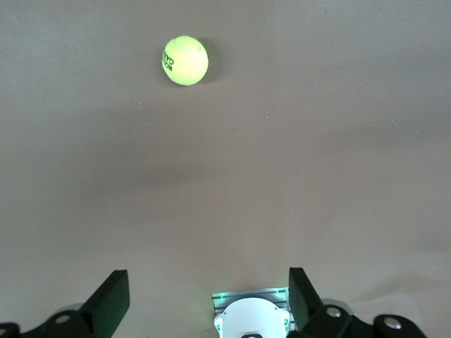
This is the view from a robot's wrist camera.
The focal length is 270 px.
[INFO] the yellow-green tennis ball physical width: 66 mm
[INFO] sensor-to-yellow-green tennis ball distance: 378 mm
